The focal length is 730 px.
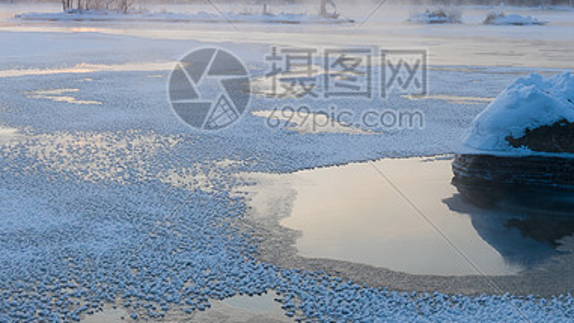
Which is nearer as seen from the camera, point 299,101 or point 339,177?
point 339,177

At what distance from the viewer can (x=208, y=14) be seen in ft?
182

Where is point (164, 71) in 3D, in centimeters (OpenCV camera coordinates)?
(-285, -211, 1699)

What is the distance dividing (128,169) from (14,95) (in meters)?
6.10

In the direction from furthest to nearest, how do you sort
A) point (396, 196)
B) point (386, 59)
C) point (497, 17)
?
point (497, 17)
point (386, 59)
point (396, 196)

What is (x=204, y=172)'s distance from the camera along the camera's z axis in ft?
25.4

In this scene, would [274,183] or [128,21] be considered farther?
[128,21]

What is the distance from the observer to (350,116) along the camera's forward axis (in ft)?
36.8

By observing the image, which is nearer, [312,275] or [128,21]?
[312,275]

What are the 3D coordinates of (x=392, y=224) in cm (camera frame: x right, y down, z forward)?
(87, 51, 610)

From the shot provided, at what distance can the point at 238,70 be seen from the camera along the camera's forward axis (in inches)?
691

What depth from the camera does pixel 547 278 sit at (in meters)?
4.89

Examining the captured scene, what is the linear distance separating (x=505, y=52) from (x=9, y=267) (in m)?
21.3

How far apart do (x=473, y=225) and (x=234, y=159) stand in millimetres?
3217

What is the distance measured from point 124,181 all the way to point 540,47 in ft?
71.8

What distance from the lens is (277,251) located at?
214 inches

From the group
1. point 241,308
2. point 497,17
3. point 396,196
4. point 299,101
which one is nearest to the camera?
point 241,308

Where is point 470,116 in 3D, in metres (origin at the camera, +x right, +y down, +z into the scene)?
(2.84, -0.70, 11.23)

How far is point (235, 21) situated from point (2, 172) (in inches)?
1535

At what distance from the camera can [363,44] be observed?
26497 mm

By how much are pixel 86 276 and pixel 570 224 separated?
12.7 ft

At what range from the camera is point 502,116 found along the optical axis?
775cm

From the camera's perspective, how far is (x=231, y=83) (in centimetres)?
1501
